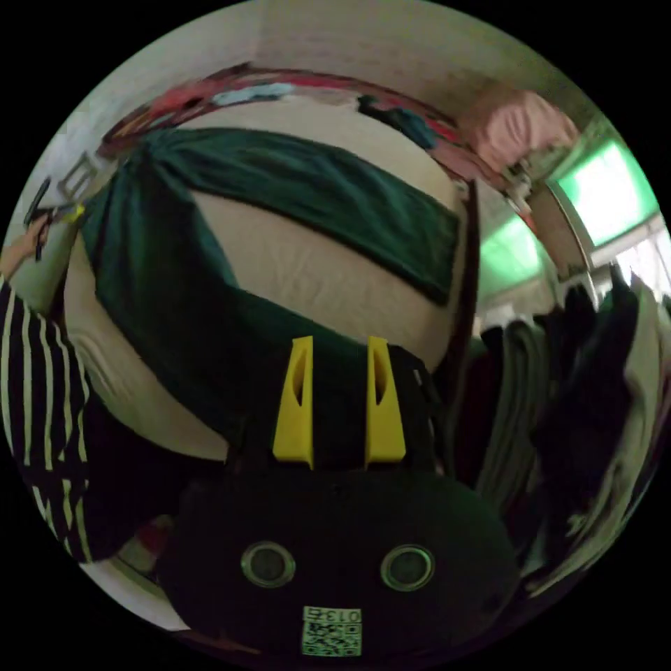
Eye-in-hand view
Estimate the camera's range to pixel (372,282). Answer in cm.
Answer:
26.7 cm
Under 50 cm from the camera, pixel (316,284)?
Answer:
Yes
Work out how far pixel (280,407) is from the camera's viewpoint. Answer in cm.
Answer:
7.5 cm
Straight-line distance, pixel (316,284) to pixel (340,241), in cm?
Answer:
8.1 cm
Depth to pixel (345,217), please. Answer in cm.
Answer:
27.3 cm
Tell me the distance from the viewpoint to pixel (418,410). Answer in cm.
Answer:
7.3 cm
